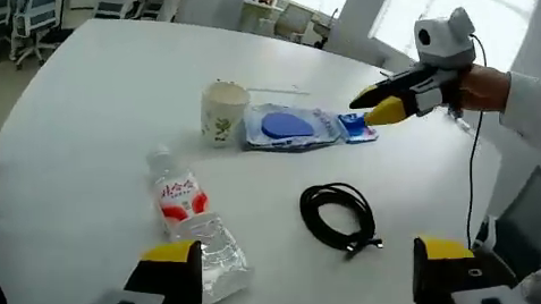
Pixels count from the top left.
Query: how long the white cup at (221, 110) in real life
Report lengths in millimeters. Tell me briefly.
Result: I'd put the white cup at (221, 110) at 93 millimetres.
